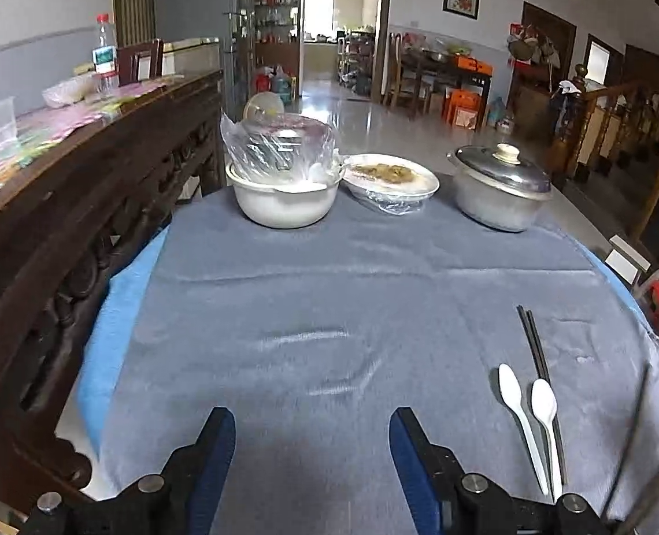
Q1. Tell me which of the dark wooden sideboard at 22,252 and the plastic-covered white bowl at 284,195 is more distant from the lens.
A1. plastic-covered white bowl

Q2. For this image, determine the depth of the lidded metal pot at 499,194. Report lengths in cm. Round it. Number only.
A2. 55

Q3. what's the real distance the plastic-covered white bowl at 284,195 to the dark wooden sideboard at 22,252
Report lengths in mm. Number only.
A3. 338

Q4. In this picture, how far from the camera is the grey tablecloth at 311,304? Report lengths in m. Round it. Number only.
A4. 0.41

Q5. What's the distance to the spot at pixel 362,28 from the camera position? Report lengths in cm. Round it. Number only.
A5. 405

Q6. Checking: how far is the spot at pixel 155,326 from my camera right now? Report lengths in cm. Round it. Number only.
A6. 36

